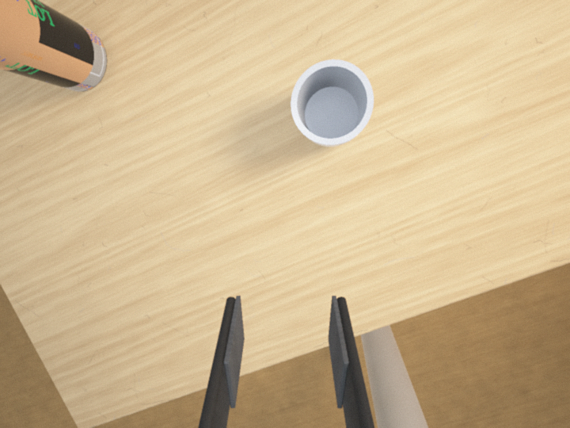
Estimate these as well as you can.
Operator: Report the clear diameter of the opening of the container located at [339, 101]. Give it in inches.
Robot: 2
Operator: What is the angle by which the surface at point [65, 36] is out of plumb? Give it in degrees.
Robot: 0
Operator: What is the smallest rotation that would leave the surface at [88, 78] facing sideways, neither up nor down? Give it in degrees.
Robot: 0
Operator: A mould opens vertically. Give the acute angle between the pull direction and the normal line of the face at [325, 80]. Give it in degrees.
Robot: 88
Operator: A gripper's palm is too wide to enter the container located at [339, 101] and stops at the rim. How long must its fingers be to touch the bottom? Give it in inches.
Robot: 2
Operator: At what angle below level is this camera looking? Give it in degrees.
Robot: 79
